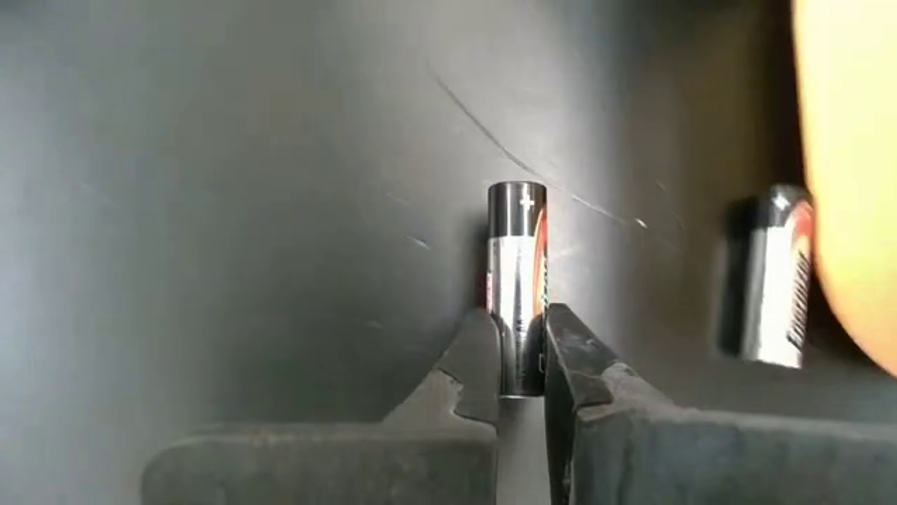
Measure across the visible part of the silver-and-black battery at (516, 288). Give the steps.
Real span ≈ 1.4 cm
Endpoints: (487, 288), (545, 288)
Span in the image = 545 − 487 = 58 px
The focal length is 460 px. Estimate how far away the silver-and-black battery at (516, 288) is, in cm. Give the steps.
Depth = focal length × real span / span in the image = 460 × 1.4 / 58 = 11.1 cm
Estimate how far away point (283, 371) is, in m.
0.120
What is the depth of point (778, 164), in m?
0.139
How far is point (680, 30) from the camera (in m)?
0.144
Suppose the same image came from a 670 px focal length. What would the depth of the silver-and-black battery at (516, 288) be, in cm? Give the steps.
Depth = focal length × real span / span in the image = 670 × 1.4 / 58 = 16.2 cm
